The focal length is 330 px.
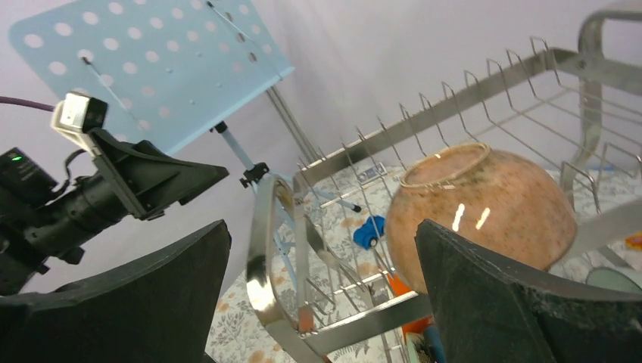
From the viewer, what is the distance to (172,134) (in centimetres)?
58.2

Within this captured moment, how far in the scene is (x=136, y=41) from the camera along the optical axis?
54.1 cm

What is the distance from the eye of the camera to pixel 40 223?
34.1 cm

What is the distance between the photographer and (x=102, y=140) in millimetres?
314

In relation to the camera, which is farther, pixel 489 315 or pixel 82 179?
pixel 82 179

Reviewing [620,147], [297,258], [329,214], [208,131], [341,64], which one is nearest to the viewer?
[297,258]

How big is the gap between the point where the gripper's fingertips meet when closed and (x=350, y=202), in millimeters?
827

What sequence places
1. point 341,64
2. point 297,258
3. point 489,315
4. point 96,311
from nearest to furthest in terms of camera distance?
point 96,311, point 489,315, point 297,258, point 341,64

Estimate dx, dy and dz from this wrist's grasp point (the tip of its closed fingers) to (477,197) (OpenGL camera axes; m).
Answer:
(0.091, 0.011, -0.042)

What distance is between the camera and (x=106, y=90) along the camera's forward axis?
520mm

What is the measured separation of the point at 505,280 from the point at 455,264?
2.8 centimetres

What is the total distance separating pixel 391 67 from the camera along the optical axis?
766 mm

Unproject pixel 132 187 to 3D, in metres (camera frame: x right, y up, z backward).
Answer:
(-0.192, -0.002, -0.326)

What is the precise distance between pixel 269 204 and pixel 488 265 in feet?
0.83

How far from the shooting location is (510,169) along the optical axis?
0.20 meters

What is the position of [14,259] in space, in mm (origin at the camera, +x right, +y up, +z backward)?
(-332, -80, -347)

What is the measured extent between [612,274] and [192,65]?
27.73 inches

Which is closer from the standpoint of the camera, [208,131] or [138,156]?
[138,156]

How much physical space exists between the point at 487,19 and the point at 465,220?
1.824ft

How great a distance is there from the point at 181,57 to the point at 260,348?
2.023 ft

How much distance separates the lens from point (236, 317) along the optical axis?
831mm

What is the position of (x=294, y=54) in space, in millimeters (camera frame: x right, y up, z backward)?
(-83, 362, -901)

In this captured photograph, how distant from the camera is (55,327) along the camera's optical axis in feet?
0.18

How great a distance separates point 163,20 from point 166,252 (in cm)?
59.9

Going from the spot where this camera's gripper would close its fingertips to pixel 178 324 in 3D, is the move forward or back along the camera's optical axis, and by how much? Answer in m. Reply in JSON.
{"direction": "back", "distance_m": 0.052}

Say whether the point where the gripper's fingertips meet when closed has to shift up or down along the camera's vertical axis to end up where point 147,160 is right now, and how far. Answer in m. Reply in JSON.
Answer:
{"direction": "up", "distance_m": 0.043}

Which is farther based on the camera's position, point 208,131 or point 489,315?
point 208,131
